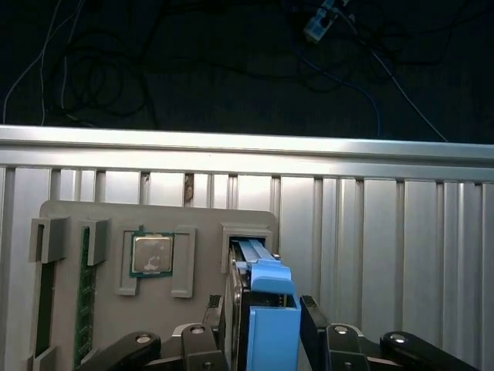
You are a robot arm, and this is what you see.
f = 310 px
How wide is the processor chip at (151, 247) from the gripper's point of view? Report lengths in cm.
about 3.2 cm
